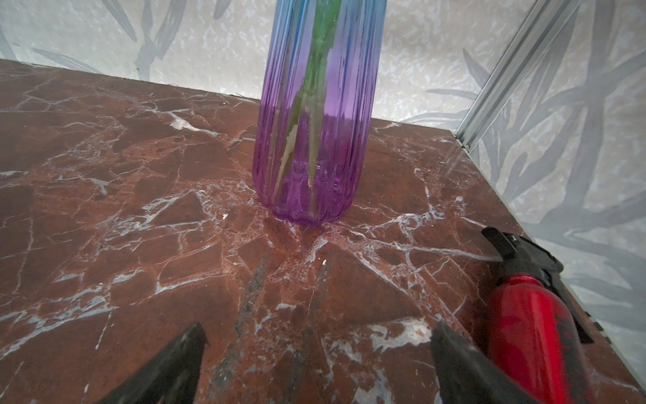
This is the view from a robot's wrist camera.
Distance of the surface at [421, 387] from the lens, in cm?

The surface at [421, 387] sits 15.3 cm from the camera.

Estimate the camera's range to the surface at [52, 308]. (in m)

In camera coordinates, the surface at [52, 308] has a depth of 0.149 m.

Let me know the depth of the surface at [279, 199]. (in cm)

Relative to the camera, the surface at [279, 199] sits at a depth of 20.5 cm.

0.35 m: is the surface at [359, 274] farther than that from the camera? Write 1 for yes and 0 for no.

0

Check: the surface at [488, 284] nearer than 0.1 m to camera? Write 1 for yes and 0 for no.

0

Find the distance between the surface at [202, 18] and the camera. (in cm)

The surface at [202, 18] lies at roughly 34.4 cm from the camera.

